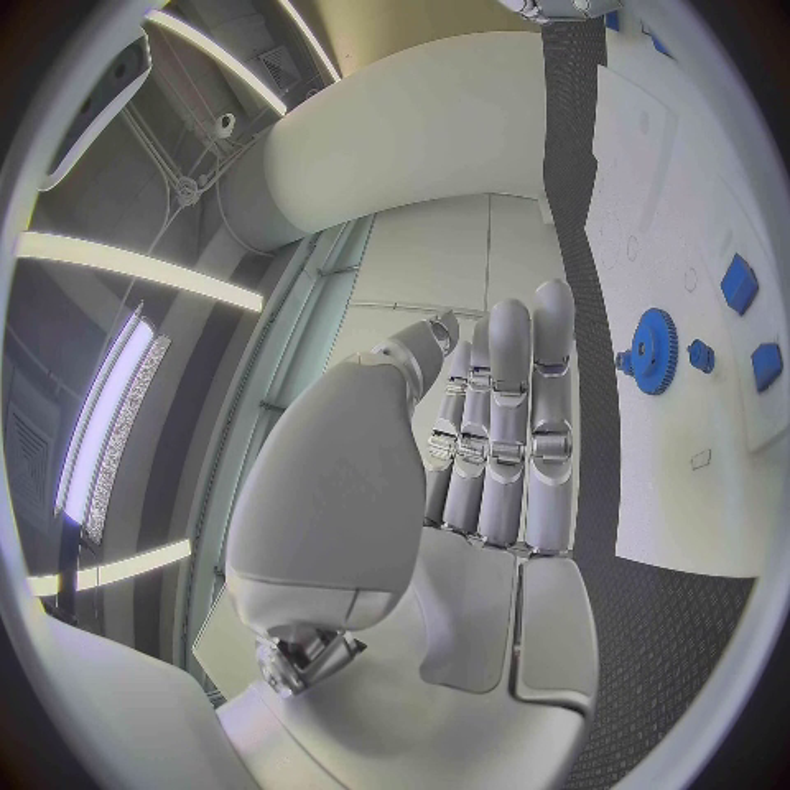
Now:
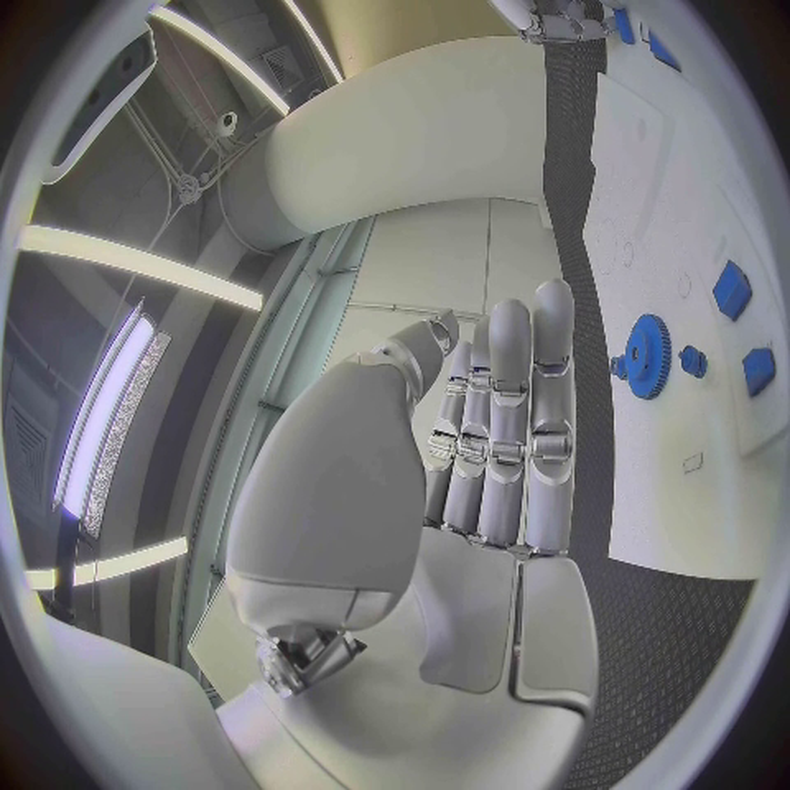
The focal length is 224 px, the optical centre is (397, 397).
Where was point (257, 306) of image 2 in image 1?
[257, 308]
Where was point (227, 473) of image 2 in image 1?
[230, 475]
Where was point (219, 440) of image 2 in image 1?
[221, 442]
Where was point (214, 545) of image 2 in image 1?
[218, 547]
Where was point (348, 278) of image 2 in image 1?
[348, 278]
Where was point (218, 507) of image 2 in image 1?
[220, 509]
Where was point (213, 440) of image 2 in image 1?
[215, 442]
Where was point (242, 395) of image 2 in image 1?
[244, 397]
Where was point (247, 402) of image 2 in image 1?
[249, 403]
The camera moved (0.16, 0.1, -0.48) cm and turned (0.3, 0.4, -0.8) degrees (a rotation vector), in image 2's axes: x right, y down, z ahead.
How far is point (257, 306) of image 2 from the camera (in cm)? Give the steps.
Same point in image 1: (257, 308)
Lens distortion: too large to triangulate
Depth ≈ 130.5 cm
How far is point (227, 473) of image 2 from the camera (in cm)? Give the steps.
Same point in image 1: (230, 475)
Lens distortion: too large to triangulate
Depth ≈ 160.7 cm
